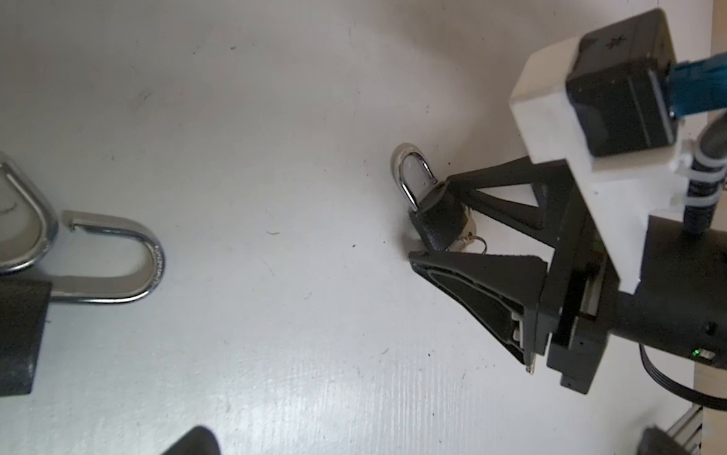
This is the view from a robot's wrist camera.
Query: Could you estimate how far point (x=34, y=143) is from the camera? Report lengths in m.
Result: 0.150 m
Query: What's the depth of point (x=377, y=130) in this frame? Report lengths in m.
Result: 0.222 m
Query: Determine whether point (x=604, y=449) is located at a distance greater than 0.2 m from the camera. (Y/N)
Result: Y
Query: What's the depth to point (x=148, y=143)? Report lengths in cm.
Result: 16.6 cm
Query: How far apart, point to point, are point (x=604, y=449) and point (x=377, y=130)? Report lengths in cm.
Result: 39.7 cm
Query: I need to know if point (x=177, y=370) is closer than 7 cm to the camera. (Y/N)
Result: N
